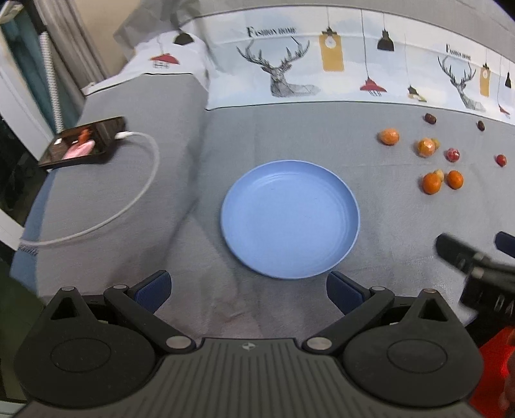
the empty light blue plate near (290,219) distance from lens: 35.1 cm
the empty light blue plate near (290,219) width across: 20.0 cm
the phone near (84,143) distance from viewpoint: 26.0 cm
